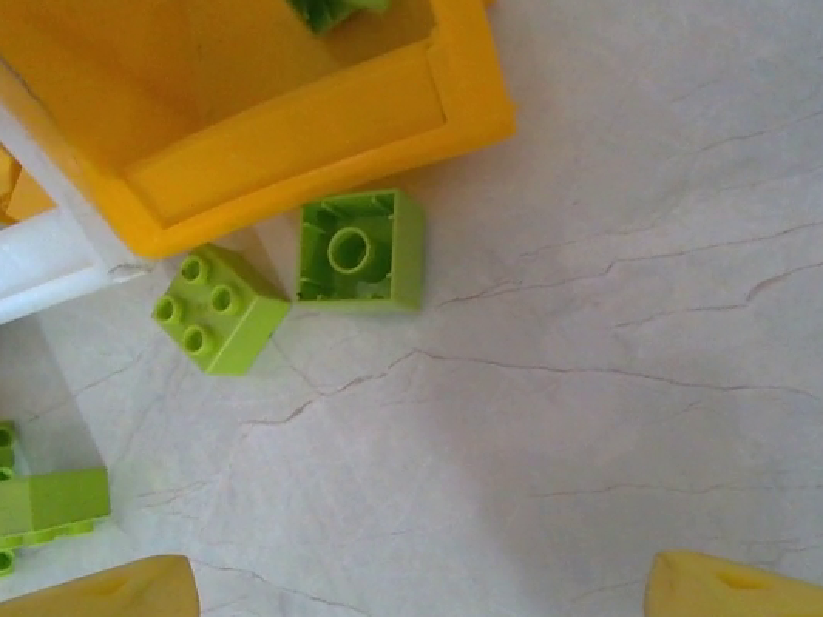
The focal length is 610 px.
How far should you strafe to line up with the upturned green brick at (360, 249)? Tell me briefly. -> 0.7 inches to the left, roughly.
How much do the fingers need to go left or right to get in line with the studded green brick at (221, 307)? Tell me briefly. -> From here, 2.4 inches to the left.
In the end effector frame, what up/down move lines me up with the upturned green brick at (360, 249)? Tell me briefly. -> 0.8 inches up in the tool frame.
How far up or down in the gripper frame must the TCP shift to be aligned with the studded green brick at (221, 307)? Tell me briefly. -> 0.1 inches up in the tool frame.
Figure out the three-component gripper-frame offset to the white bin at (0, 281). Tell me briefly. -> Approximately 5.6 inches to the left, 0.2 inches up and 5.0 inches forward.
